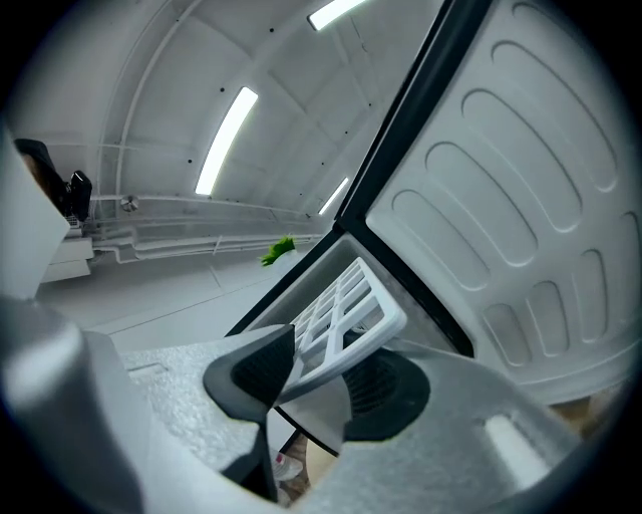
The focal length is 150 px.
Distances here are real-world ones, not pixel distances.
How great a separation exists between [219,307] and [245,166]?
2.613 metres

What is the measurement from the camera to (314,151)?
351.3 cm

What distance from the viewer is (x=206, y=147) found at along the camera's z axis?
1.681 meters

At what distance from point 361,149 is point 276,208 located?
3.266 m

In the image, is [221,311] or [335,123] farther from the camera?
[335,123]

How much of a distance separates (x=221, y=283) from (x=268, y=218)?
2.339 m

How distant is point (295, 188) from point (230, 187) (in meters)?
2.046

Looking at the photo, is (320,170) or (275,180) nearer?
(275,180)

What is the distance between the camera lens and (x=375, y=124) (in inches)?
139.07

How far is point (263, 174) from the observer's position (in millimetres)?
3062

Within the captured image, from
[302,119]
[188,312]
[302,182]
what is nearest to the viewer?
[188,312]

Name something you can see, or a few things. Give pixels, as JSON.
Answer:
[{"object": "fridge door", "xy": [521, 181]}]

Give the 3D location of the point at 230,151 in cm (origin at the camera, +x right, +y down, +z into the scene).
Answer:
(-152.3, -176.5, 207.4)

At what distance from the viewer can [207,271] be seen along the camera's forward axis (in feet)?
7.190

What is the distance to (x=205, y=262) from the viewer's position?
88.98 inches

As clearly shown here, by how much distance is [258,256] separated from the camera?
3433 millimetres

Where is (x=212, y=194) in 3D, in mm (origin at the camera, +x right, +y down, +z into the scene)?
(-2094, -1172, 2487)

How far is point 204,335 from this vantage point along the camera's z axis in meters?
1.537
